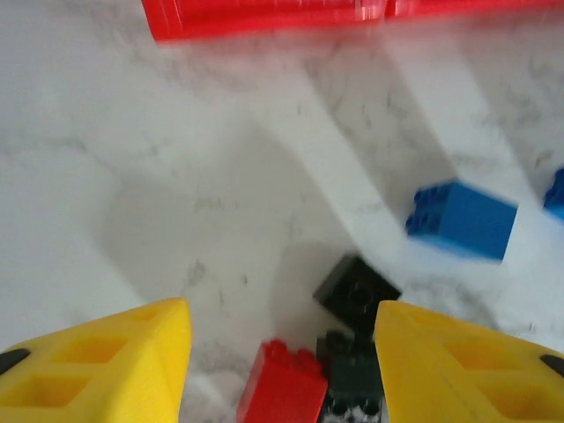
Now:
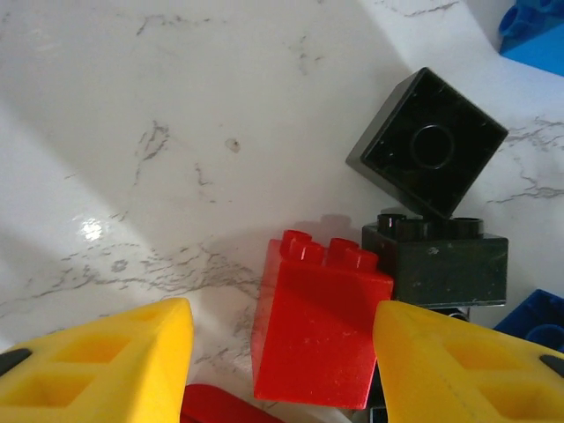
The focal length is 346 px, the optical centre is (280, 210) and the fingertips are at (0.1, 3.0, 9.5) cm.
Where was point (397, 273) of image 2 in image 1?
[330, 376]
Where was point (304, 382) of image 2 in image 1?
out of view
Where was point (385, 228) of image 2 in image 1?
[329, 343]
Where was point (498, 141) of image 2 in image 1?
[398, 296]
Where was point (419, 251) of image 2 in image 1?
[345, 362]
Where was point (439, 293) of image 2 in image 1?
[354, 389]
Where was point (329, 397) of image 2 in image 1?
out of view
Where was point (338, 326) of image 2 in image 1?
[295, 406]
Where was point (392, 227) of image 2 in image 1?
[332, 344]
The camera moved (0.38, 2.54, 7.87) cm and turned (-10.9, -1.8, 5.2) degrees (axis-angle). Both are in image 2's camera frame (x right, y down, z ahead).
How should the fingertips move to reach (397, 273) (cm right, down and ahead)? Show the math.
Match in image 1: (330, 376)
Lens distortion: small
Corrected for the turn = (330, 376) rotated by (10.9, 1.8, -5.2) degrees = (349, 296)
Disparity in x = 349 - 397 = -48 px
Pixels from centre = 349 - 280 = 69 px
Depth = (focal length * move right - pixels from centre * move ahead) / disparity = (346 * 0.38 - 69 * 7.87) / (-48) = (131.48 - 543.03) / (-48) = -411.55 / (-48) = 8.6 cm
Right of the camera = (x - centre x) * depth / focal length = (397 - 280) * 8.6 / 346 = 2.9 cm
Down from the camera = (y - centre y) * depth / focal length = (273 - 210) * 8.6 / 346 = 1.6 cm
From the fingertips = (right, down, depth) - fingertips = (2.9, 1.6, 8.6) - (0.1, 3.0, 9.5) = (2.8, -1.4, -0.9) cm
Would closing now pinch that exact spot? maybe
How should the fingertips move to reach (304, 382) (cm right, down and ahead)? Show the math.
Match in image 1: out of view, so can't triangulate
Depth by eye ~ 9.4 cm
Right of the camera = (x - centre x) * depth / focal length = (304 - 280) * 9.4 / 346 = 0.7 cm
Down from the camera = (y - centre y) * depth / focal length = (382 - 210) * 9.4 / 346 = 4.7 cm
From the fingertips = (right, down, depth) - fingertips = (0.7, 4.7, 9.4) - (0.1, 3.0, 9.5) = (0.6, 1.7, -0.1) cm
Would closing now pinch that exact spot? maybe
